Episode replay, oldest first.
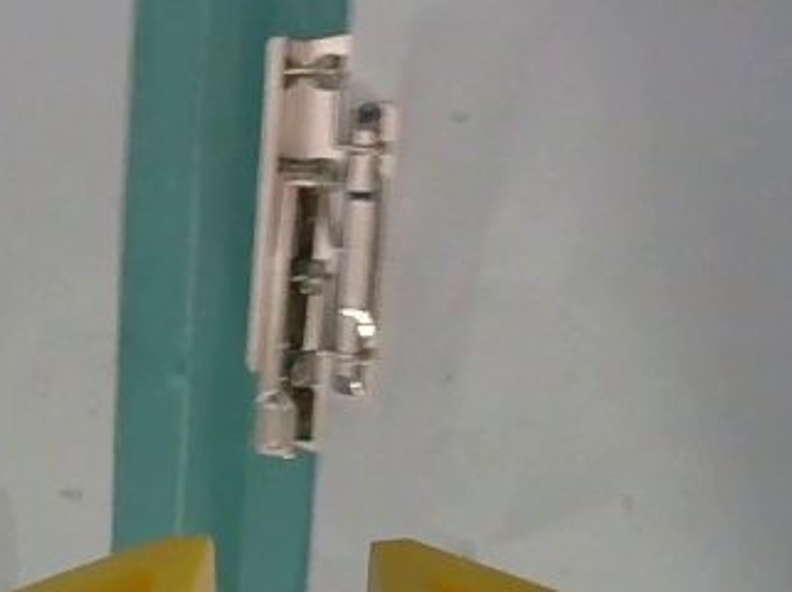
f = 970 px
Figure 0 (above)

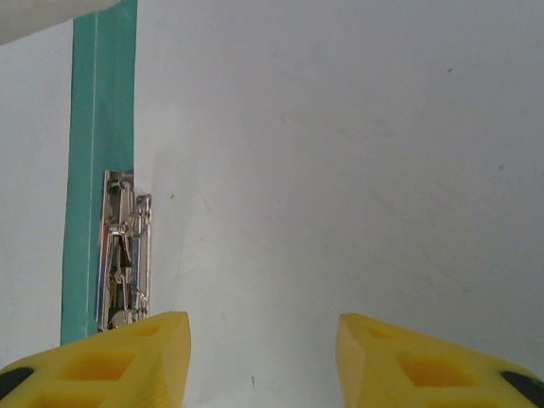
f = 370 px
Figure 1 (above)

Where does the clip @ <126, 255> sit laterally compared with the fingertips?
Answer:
7.2 cm left
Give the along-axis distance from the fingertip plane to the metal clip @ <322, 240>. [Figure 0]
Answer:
About 13.9 cm
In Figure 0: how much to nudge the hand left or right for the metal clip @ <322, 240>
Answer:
0.8 cm right
